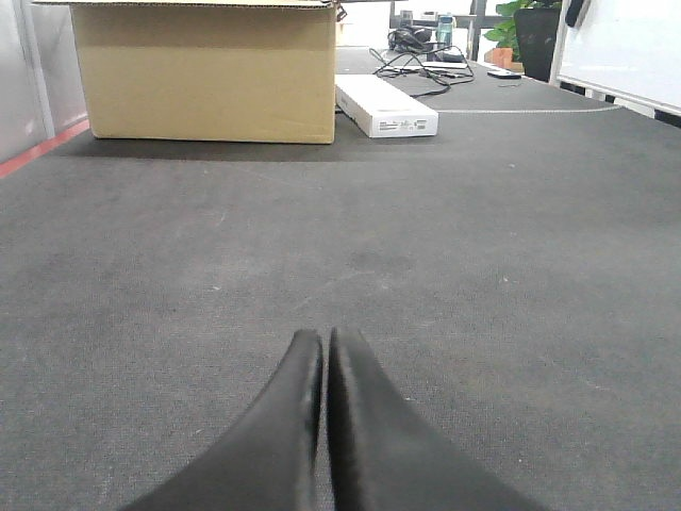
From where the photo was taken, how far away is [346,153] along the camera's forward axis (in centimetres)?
94.2

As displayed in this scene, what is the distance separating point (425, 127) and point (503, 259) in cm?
55.5

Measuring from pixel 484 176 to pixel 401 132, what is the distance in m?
0.266

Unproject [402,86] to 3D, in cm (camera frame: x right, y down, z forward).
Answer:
(23.1, -46.6, 168.3)

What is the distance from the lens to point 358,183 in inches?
31.05

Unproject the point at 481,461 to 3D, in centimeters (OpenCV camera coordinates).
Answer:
(8.9, 13.5, 31.3)

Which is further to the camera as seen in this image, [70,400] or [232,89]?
[232,89]

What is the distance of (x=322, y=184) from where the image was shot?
78.1 cm

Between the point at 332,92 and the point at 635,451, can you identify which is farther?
the point at 332,92

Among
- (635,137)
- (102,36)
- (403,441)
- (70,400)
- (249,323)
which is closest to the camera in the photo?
(403,441)

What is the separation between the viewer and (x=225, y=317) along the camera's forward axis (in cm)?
44.8

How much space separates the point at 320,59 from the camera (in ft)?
3.049

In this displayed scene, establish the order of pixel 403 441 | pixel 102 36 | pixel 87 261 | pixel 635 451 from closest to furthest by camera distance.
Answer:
pixel 403 441, pixel 635 451, pixel 87 261, pixel 102 36

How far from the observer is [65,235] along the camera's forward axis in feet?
1.969

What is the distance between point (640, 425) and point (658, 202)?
0.484 m

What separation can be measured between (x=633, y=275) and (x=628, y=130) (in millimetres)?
725

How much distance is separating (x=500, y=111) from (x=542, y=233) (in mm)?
778

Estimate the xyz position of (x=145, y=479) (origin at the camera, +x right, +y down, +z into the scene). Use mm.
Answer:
(-104, 139, 299)

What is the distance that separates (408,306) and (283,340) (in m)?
0.120

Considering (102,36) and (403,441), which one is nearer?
(403,441)

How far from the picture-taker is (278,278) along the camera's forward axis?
1.689 feet

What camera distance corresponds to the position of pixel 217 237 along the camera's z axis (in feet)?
1.969

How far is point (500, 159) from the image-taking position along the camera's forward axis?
0.921 m
